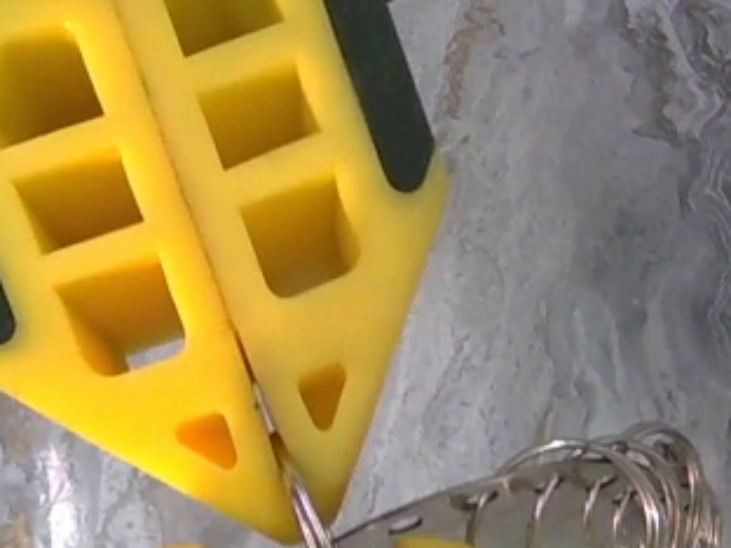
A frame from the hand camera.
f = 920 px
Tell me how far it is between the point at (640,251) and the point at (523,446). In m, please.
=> 0.083
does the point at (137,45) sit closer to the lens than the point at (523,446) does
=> Yes.
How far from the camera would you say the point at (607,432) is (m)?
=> 0.289
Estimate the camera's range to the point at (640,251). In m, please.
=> 0.322
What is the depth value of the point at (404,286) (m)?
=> 0.094
